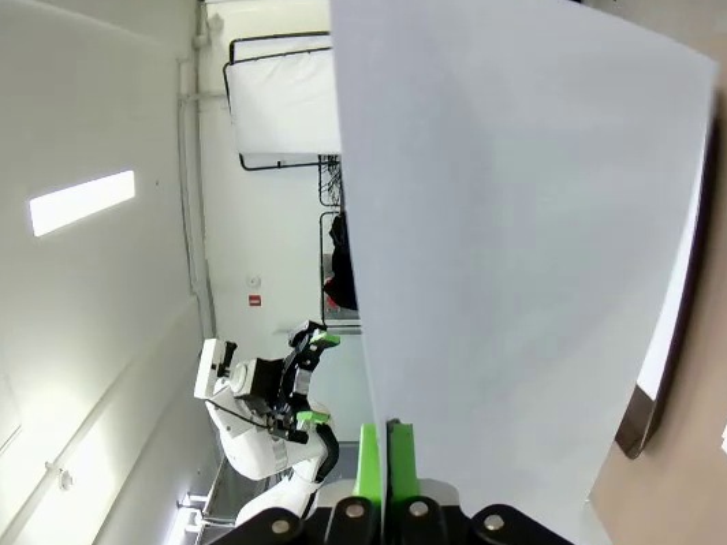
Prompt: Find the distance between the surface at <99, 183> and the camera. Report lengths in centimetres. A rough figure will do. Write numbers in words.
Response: two hundred sixty-three centimetres

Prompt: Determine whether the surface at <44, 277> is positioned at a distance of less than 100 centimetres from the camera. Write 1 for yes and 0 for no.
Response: 0

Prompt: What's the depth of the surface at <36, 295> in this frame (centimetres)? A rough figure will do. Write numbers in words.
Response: two hundred two centimetres

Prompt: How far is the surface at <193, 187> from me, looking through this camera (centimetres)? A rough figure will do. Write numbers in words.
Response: four hundred nine centimetres

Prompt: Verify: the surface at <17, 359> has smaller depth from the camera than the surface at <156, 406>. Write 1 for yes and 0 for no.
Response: 1

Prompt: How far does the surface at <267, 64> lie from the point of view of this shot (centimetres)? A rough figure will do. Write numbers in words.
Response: three hundred sixty-eight centimetres

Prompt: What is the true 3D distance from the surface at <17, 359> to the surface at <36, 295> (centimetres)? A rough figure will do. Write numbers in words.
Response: thirty-four centimetres

